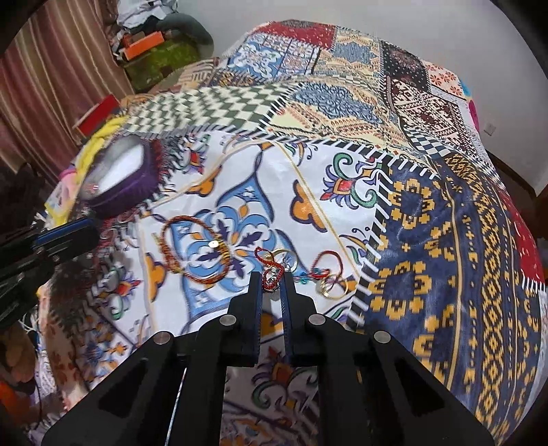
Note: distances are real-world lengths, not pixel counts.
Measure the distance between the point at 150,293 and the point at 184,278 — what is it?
0.102ft

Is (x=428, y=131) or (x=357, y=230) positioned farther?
(x=428, y=131)

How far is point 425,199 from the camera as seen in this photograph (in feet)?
0.425

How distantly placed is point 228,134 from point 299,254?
0.124m

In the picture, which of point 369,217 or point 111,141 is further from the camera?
point 111,141

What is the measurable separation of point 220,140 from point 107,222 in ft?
0.488

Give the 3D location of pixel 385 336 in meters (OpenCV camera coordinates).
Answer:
(0.045, 0.041, 0.063)

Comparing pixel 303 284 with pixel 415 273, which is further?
pixel 303 284

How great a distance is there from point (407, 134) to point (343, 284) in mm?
275

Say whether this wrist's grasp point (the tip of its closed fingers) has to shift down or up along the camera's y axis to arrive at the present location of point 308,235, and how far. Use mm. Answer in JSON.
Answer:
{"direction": "up", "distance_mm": 30}

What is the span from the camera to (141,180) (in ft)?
0.566

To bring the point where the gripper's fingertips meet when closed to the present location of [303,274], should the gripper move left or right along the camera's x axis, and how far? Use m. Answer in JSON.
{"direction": "right", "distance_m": 0.024}

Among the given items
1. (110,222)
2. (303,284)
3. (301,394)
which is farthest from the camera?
(110,222)

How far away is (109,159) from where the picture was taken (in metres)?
0.199

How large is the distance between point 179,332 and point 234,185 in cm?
11.8

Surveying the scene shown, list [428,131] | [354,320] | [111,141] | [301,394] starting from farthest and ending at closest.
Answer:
[428,131] > [111,141] > [354,320] > [301,394]

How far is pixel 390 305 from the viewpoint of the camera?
104 millimetres

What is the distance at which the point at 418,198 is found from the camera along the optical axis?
0.132 m

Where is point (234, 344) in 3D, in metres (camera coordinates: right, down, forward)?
(-0.012, 0.043, 0.069)

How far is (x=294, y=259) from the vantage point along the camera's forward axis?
0.478ft

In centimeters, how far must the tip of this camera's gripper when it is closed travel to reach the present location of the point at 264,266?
2.1

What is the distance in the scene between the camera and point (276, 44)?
1.343 ft

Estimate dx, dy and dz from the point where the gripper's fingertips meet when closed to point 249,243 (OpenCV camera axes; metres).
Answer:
(-0.014, -0.025, 0.026)

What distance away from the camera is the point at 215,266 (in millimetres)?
148

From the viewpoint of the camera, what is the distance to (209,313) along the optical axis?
12.8 cm

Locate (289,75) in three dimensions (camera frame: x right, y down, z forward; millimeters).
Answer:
(52, -348, 395)
